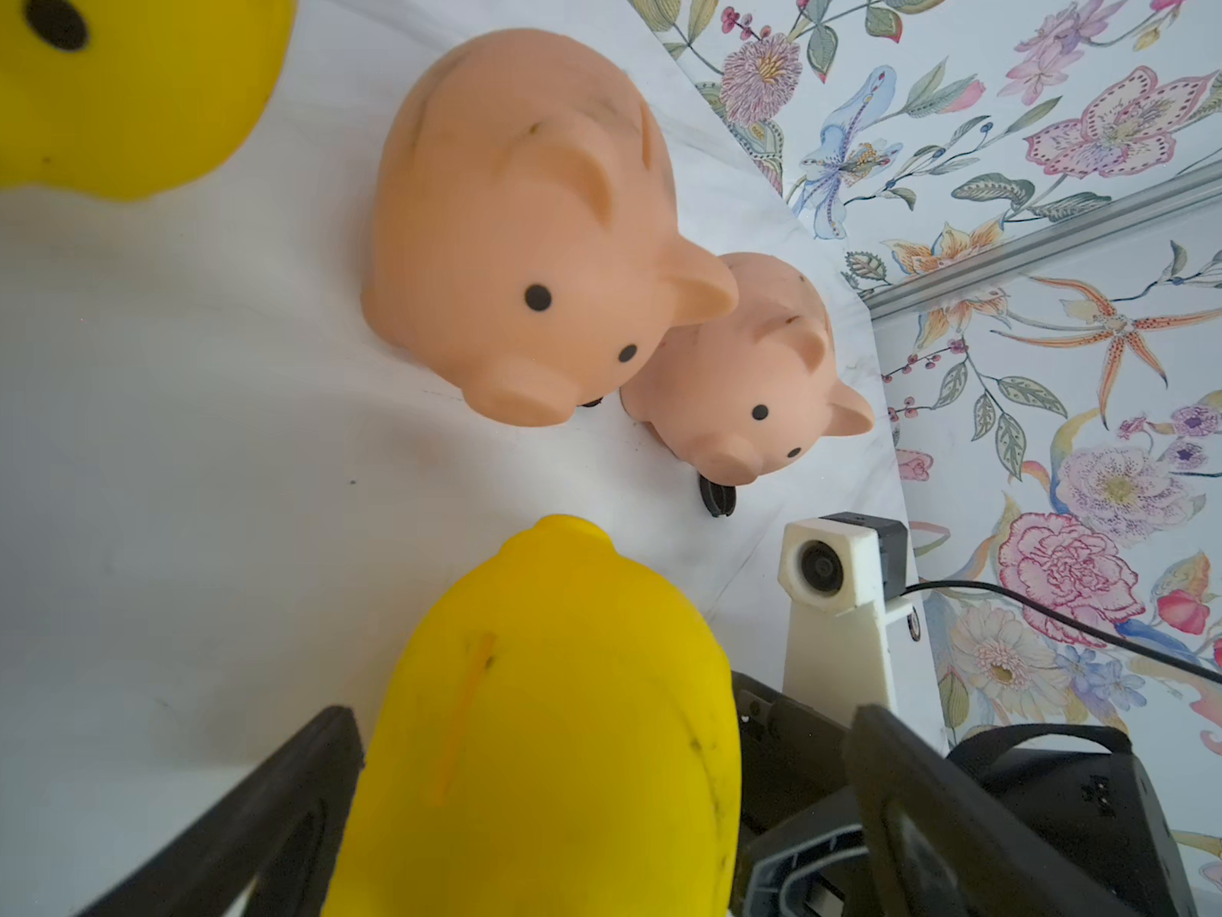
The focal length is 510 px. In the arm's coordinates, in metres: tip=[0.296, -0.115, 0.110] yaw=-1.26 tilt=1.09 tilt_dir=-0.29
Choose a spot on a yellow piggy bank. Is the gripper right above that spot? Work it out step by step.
Yellow piggy bank: pixel (101, 97)
Going straight down, the gripper lands at: (370, 703)
Offset right in the image ≈ -0.091 m
Offset up in the image ≈ 0.102 m
Image right, in the arm's axes = (cos(yaw), sin(yaw)) = (cos(-1.26), sin(-1.26)) = (0.306, -0.952)
Image up, in the arm's axes = (-sin(yaw), cos(yaw)) = (0.952, 0.306)
Move = offset right * image right + offset up * image up = -0.091 * (0.306, -0.952) + 0.102 * (0.952, 0.306) = (0.069, 0.118) m
New position = tip + move = (0.296, -0.115) + (0.069, 0.118) = (0.365, 0.003) m
Length of the move = sqrt(0.069^2 + 0.118^2) = 0.137 m
Lined up (within 0.02 m)? 0.137 >= 0.02, so no
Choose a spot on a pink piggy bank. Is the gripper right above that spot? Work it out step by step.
Pink piggy bank: pixel (538, 272)
Going straight down, the gripper lands at: (370, 703)
Offset right in the image ≈ -0.008 m (as if seen from straight overhead; perspective puts the point's pixel right of the landing spot)
Offset up in the image ≈ 0.101 m
Image right, in the arm's axes = (cos(yaw), sin(yaw)) = (cos(-1.26), sin(-1.26)) = (0.306, -0.952)
Image up, in the arm's axes = (-sin(yaw), cos(yaw)) = (0.952, 0.306)
Move = offset right * image right + offset up * image up = -0.008 * (0.306, -0.952) + 0.101 * (0.952, 0.306) = (0.094, 0.039) m
New position = tip + move = (0.296, -0.115) + (0.094, 0.039) = (0.390, -0.076) m
Length of the move = sqrt(0.094^2 + 0.039^2) = 0.102 m
Lined up (within 0.02 m)? 0.102 >= 0.02, so no
